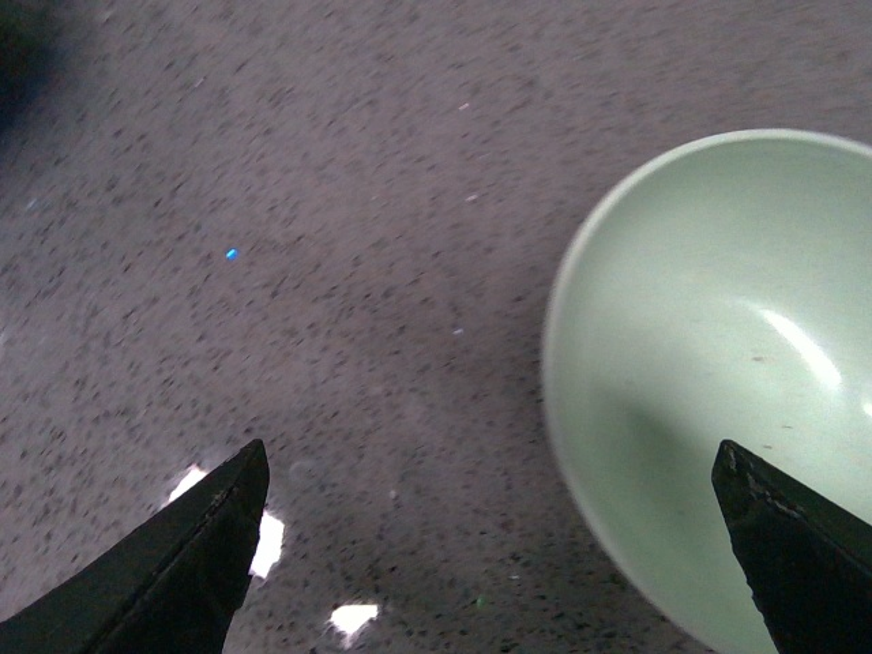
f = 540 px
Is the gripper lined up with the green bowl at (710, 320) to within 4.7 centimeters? No.
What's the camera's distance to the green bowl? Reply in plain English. Maybe 18.1 centimeters.
